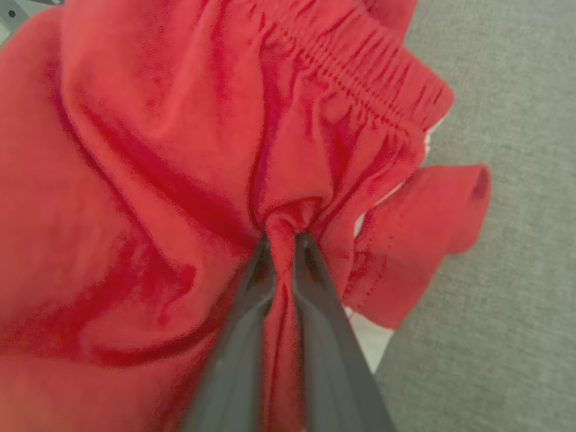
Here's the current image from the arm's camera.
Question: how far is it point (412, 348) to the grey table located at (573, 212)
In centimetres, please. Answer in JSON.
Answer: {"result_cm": 6.6}

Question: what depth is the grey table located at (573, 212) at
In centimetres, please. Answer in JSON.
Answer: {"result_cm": 9.8}

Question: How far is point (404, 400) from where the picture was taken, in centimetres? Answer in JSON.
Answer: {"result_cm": 8.2}

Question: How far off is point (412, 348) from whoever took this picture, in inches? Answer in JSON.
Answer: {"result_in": 3.4}

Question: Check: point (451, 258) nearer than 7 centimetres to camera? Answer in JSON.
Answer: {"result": false}

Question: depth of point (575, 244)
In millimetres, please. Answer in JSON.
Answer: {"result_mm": 94}

